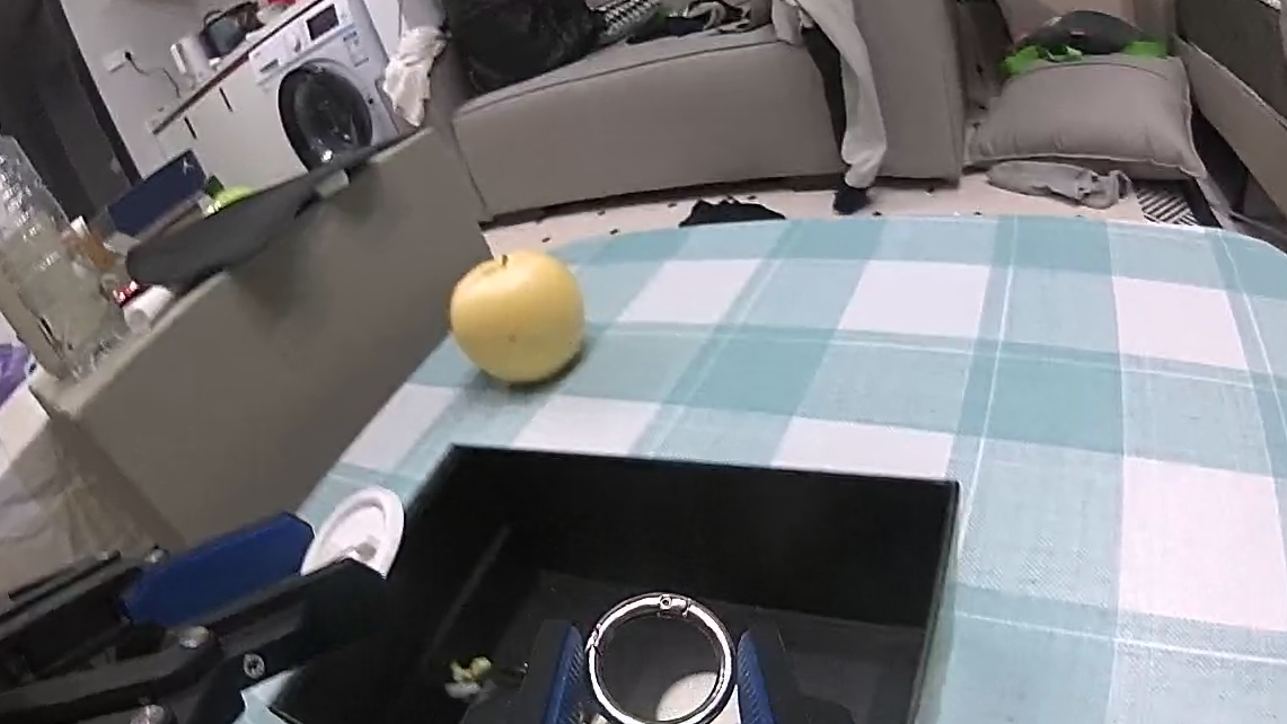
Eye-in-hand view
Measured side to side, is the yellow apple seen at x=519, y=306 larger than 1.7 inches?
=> yep
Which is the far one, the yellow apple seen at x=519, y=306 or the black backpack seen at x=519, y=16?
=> the black backpack
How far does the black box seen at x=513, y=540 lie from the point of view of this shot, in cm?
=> about 26.6 centimeters
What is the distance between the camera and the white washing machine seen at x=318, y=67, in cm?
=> about 168.4 centimeters
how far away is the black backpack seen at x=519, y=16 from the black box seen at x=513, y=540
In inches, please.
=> about 59.6 inches
